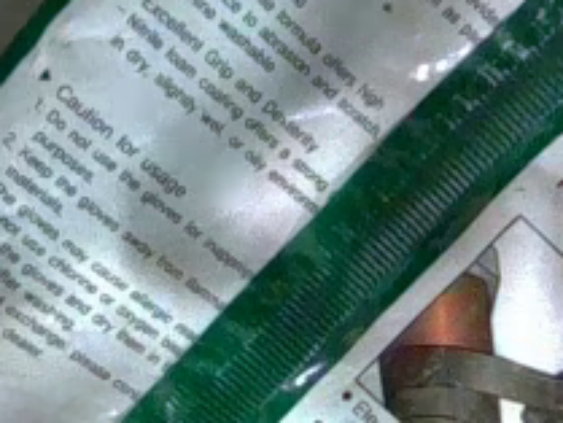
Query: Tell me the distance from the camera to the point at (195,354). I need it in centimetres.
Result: About 14.4 cm.
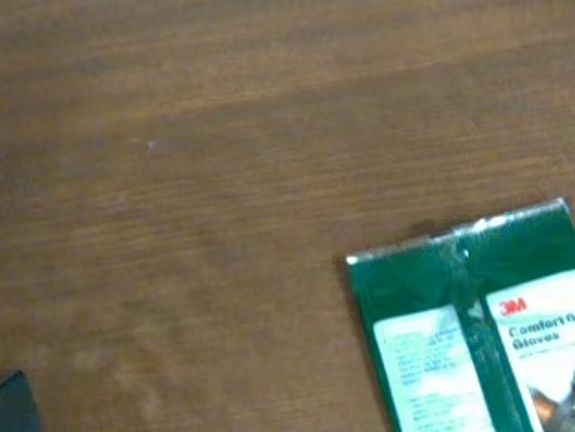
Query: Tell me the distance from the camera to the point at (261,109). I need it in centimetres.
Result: About 42.7 cm.
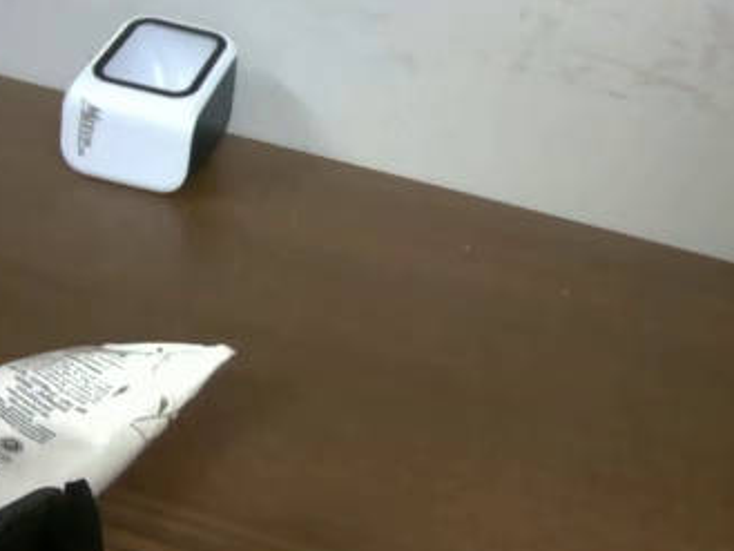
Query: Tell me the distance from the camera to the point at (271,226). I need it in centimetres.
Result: About 51.9 cm.
